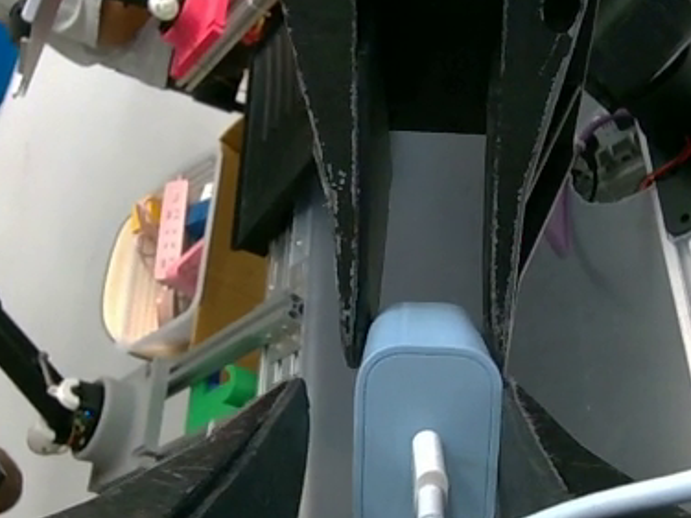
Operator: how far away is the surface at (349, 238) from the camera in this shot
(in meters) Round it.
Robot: 0.16
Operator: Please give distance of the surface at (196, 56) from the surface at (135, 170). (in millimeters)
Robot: 429
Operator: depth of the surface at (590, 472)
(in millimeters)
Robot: 90
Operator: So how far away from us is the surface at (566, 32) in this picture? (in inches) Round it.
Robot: 6
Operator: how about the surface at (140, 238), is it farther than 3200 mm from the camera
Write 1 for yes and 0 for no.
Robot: 0
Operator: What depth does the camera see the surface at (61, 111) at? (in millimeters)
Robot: 2220
